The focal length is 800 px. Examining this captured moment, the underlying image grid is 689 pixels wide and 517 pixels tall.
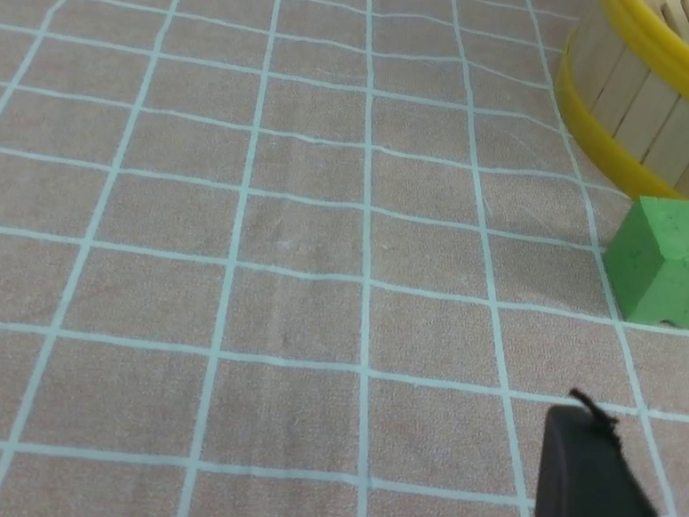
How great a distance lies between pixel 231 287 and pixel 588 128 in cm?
18.9

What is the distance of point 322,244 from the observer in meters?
0.293

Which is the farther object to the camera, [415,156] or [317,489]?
[415,156]

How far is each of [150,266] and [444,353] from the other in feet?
0.336

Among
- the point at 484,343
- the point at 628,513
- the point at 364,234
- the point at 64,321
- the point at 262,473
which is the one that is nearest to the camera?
the point at 628,513

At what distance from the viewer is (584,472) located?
93 millimetres

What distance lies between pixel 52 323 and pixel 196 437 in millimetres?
58

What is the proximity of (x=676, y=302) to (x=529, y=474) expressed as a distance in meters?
0.093

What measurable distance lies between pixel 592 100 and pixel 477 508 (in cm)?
20.7

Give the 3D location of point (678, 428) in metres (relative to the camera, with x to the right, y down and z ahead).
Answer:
(0.112, 0.057, 0.268)

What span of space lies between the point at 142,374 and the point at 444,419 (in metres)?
0.093

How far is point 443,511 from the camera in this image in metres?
0.227

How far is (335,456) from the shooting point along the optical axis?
0.232 metres

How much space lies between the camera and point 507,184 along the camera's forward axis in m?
0.342

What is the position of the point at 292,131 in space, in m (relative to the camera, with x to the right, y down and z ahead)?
(-0.022, -0.054, 0.340)

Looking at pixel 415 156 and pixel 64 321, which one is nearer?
pixel 64 321

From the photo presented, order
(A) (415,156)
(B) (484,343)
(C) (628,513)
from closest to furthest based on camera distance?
(C) (628,513) → (B) (484,343) → (A) (415,156)

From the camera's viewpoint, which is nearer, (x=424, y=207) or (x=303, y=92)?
(x=424, y=207)

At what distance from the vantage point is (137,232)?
10.95 inches

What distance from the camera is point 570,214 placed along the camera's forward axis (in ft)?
1.106

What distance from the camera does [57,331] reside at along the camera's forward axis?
0.242m

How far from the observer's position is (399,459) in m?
0.236

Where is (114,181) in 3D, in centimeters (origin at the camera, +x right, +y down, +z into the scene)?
(-8.4, -2.8, 29.4)
